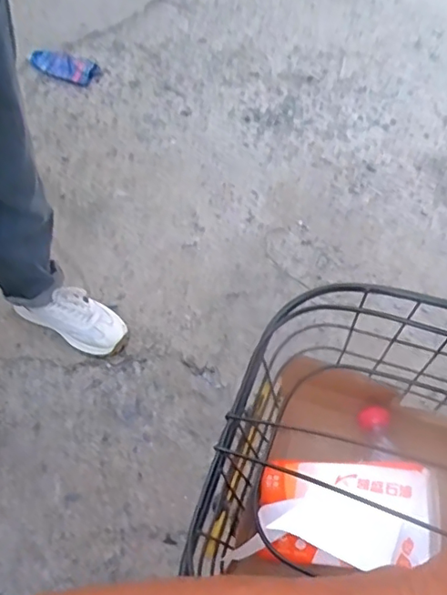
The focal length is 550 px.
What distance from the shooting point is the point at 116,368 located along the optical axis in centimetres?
117.4

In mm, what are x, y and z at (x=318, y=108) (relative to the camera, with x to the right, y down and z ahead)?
(271, -540, 1568)

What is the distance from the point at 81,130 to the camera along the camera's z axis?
1.55 m

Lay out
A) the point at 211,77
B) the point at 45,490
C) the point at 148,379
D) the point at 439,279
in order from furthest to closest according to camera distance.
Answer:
the point at 211,77
the point at 439,279
the point at 148,379
the point at 45,490

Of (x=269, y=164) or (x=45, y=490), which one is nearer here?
(x=45, y=490)

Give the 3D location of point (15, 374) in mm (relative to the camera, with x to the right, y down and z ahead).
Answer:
(-433, 161, 1170)

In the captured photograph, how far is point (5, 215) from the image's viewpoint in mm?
826

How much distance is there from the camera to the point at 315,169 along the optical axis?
1.45m

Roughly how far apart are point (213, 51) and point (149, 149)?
0.45m

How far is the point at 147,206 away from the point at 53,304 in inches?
15.44

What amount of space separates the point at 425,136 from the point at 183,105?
686 millimetres

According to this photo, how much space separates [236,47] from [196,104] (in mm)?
278

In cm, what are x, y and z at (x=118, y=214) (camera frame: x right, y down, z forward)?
(-26.2, -20.9, 139.9)

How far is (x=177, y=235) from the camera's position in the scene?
1.35 metres

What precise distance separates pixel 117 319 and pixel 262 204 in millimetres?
468

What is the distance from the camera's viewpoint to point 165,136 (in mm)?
1502

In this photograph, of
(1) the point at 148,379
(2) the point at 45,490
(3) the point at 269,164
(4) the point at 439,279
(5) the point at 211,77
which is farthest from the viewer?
(5) the point at 211,77

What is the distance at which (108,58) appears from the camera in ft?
5.46

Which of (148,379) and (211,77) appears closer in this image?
(148,379)

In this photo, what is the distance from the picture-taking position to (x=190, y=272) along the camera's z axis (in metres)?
1.29

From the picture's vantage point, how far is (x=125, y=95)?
1.59 meters

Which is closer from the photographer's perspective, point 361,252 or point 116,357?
point 116,357

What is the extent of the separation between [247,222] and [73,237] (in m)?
0.42
